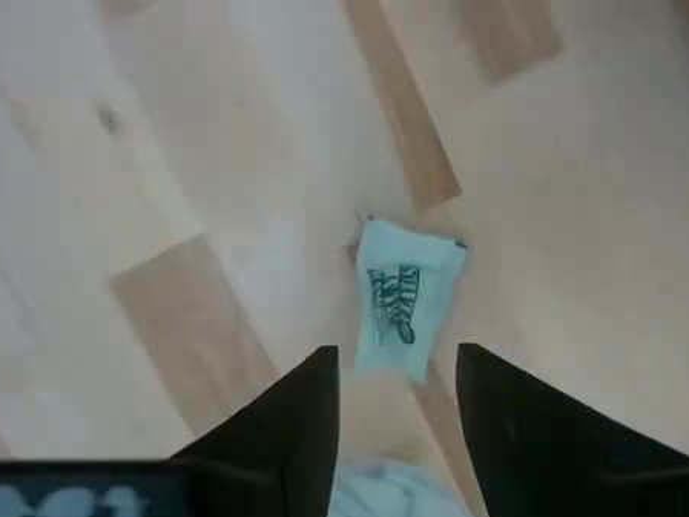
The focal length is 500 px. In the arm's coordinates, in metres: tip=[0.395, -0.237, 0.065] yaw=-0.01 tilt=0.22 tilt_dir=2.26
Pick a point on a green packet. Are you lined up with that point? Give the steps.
Green packet: pixel (404, 298)
Going straight down, the gripper lands at: (414, 309)
Error right in the picture: about -0.004 m
Error up in the picture: about 0.004 m
Picture right, in the arm's axes = (cos(yaw), sin(yaw)) = (cos(-0.01), sin(-0.01)) = (1.000, -0.010)
Picture up, in the arm's axes = (-sin(yaw), cos(yaw)) = (0.010, 1.000)
Move = error right * picture right + error up * picture up = -0.004 * (1.000, -0.010) + 0.004 * (0.010, 1.000) = (-0.004, 0.004) m
Target = tip + move = (0.395, -0.237) + (-0.004, 0.004) = (0.391, -0.233) m
Distance to move = sqrt((-0.004)^2 + 0.004^2) = 0.006 m
Lined up (within 0.02 m)? 0.006 < 0.02, so yes
